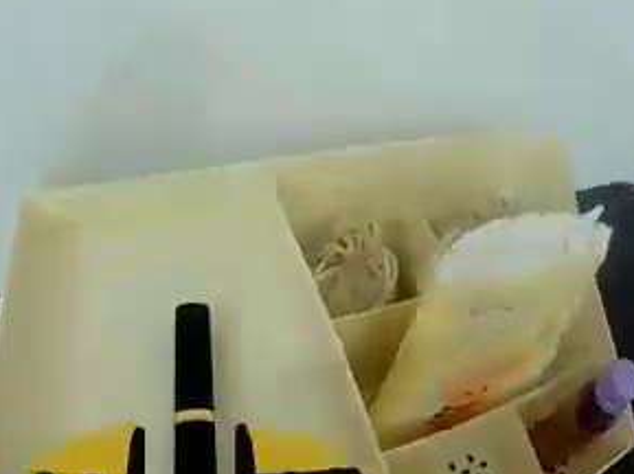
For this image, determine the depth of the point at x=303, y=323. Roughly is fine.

19cm

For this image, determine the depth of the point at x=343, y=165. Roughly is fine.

26cm

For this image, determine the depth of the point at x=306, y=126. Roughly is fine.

31cm

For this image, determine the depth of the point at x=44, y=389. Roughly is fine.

15cm

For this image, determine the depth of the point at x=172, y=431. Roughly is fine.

15cm

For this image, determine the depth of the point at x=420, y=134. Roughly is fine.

36cm

